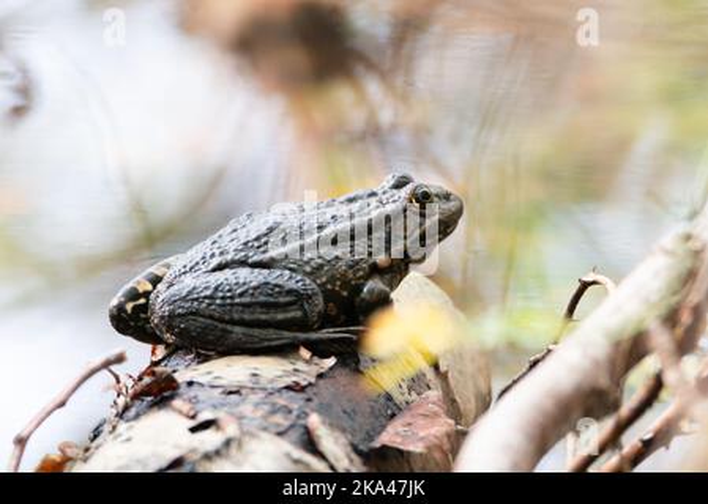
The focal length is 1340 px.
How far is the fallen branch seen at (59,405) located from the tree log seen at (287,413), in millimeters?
The 3D distance between the fallen branch seen at (59,405) and the tree log seen at (287,413) comes to 50 mm.
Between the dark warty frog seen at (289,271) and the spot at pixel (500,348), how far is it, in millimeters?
The spot at pixel (500,348) and the dark warty frog seen at (289,271) sit about 101 mm from each other.
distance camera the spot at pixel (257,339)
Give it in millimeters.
The camera sees the spot at pixel (257,339) at a depth of 325 mm.
